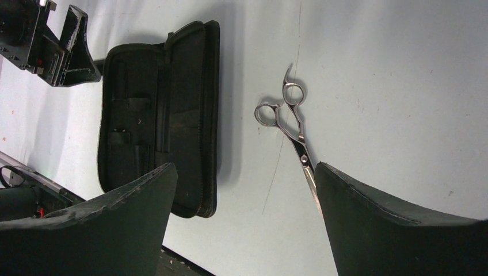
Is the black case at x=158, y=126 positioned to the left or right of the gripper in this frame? left
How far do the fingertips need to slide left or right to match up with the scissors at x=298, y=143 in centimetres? right: 5.5 centimetres
